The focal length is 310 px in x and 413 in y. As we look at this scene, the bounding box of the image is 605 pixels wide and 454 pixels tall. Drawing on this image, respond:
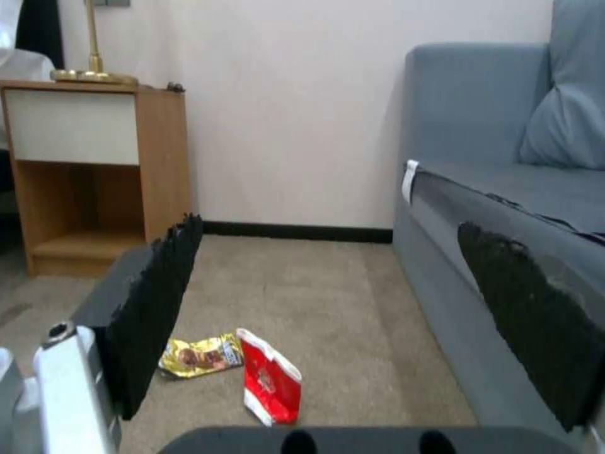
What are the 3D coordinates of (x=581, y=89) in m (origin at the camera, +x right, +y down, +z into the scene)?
(0.774, -0.292, 0.851)

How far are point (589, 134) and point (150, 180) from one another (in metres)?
1.214

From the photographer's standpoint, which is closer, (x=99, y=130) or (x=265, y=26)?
(x=99, y=130)

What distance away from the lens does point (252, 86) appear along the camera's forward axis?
3.941 ft

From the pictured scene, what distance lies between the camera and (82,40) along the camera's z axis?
46.83 inches

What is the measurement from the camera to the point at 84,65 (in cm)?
120.5

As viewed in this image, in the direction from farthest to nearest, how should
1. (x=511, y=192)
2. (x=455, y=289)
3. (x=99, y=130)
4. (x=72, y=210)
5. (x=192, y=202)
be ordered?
(x=192, y=202) → (x=72, y=210) → (x=99, y=130) → (x=455, y=289) → (x=511, y=192)

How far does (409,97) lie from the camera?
3.567 ft

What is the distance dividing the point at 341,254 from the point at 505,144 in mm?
617

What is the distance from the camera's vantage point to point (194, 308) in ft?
2.759

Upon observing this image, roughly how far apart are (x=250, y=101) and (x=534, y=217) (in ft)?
3.345

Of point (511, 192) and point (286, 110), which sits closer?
point (511, 192)

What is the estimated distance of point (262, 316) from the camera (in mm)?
818

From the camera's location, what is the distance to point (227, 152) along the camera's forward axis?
1.249 meters

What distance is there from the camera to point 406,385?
2.054ft

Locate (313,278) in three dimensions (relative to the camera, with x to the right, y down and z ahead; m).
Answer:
(0.034, 0.122, 1.009)

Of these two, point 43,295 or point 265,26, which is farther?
point 265,26

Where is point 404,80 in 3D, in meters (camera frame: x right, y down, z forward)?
(0.385, -0.425, 1.167)

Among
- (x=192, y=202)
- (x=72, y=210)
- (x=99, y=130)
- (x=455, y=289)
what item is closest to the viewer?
(x=455, y=289)

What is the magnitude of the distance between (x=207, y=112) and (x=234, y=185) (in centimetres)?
23.9

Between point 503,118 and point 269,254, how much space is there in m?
0.874

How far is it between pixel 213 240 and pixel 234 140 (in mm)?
316

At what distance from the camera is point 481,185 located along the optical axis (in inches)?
23.01
